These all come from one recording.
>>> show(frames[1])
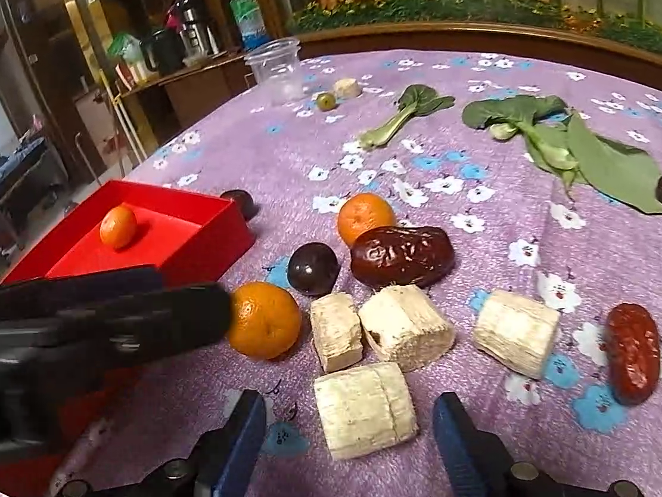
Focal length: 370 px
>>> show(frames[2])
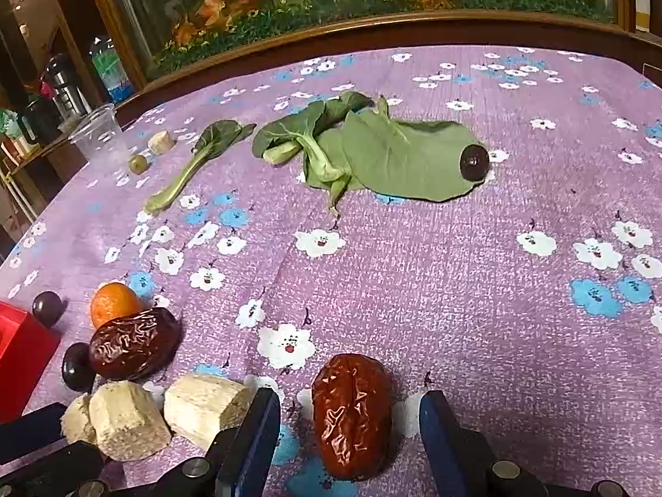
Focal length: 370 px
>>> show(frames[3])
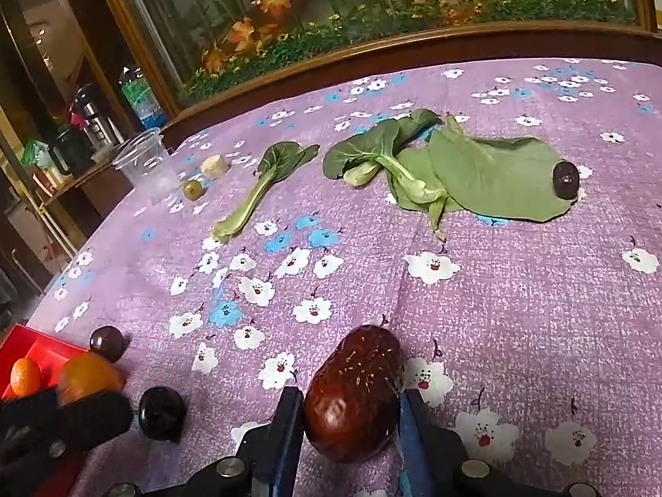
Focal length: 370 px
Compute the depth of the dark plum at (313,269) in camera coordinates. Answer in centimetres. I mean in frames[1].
18 cm

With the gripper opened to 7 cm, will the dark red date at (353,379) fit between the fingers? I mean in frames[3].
yes

